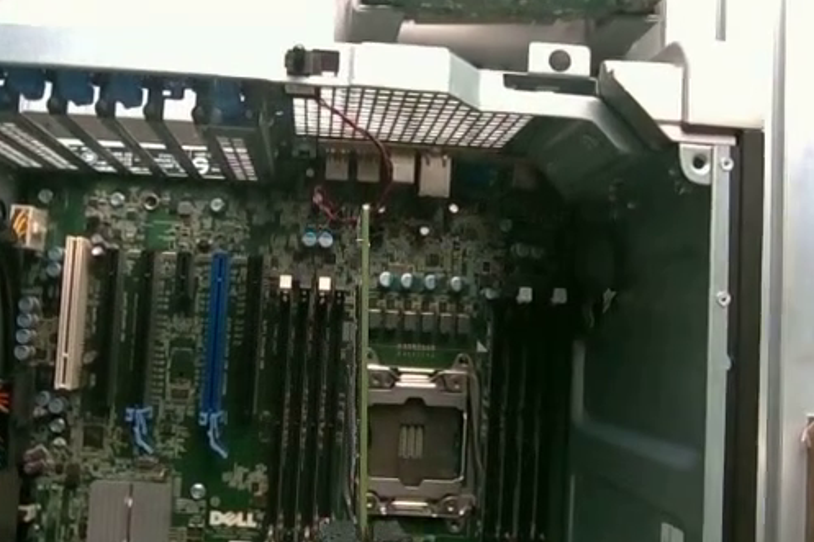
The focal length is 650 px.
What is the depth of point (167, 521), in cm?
36.3
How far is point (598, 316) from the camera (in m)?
0.35
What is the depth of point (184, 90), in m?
0.27
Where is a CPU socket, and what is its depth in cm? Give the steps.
Position in the image: (421, 410)
Endpoints: (422, 369), (422, 516)
Apparent span = 516 − 369 = 147 px
Physical span ≈ 8.4 cm
Depth = focal length × physical span / apparent span = 650 × 8.4 / 147 = 37.1 cm
